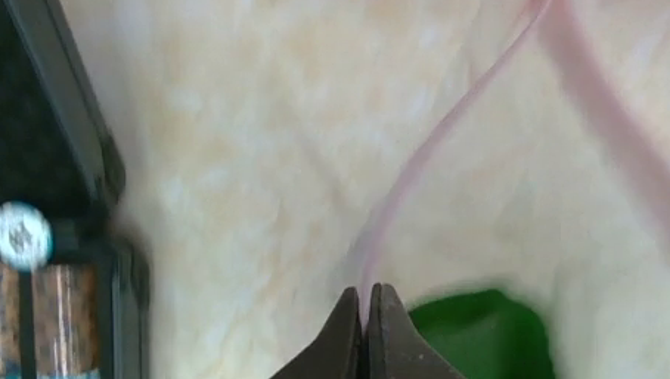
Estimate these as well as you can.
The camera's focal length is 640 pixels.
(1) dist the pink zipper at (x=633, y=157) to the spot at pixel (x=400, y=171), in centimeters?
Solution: 15.4 cm
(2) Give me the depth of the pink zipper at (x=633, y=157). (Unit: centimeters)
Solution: 41.1 cm
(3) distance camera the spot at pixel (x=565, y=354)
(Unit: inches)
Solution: 16.4 in
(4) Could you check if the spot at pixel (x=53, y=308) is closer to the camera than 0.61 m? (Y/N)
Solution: Y
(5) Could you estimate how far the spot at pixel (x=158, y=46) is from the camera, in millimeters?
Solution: 458 mm
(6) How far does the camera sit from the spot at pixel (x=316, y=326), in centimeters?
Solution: 44.3 cm
